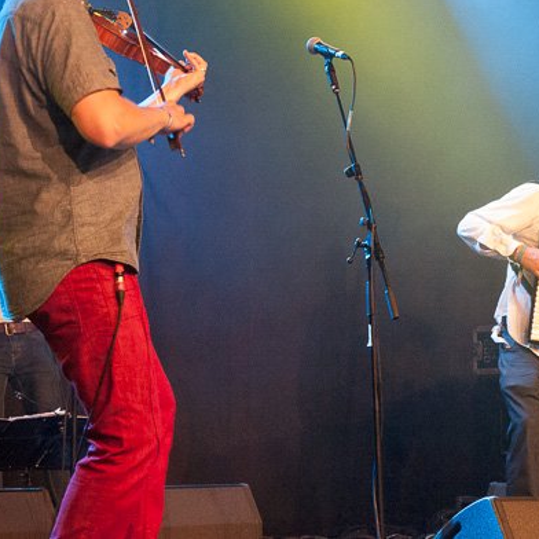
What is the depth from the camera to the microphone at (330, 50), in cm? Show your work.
Edge pixels: (305, 45), (350, 56)
Physical span parallel to the image plane: about 20.2 cm
Span in pixels = sqrt((350 - 305)^2 + (56 - 45)^2) = 46 px
Focal length: about 970 px
Distance = focal length * physical span / span in pixels = 970 * 20.2 / 46 = 426.0 cm
